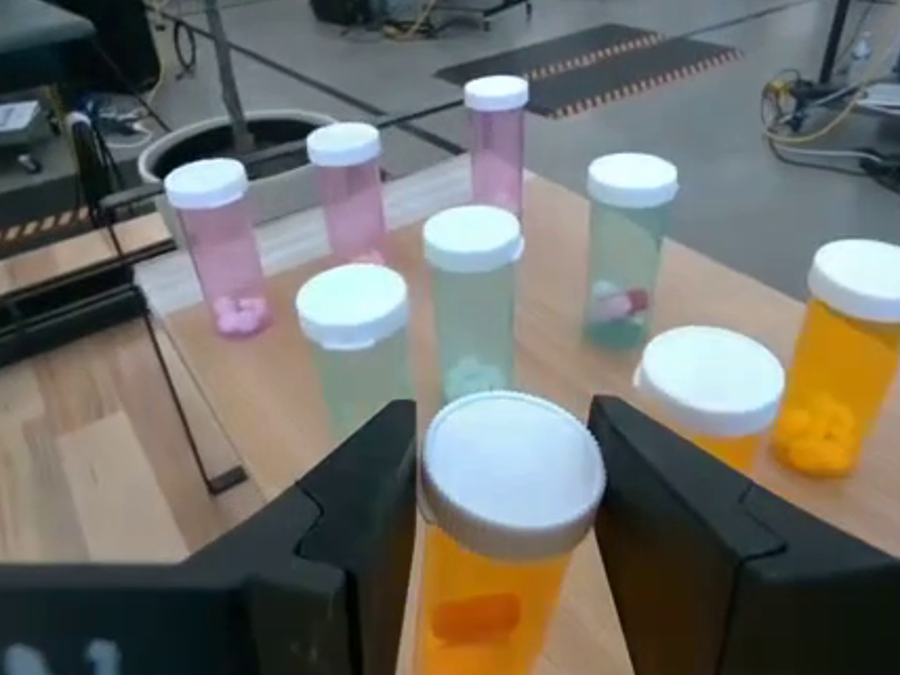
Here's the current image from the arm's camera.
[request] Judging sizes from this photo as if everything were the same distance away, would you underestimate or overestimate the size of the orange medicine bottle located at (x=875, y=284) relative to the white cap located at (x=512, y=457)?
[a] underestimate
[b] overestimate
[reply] [a] underestimate
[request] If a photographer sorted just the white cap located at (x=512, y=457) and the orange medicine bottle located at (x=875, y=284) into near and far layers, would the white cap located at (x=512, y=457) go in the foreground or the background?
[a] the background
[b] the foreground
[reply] [b] the foreground
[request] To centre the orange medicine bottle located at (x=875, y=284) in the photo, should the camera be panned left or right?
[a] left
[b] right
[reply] [b] right
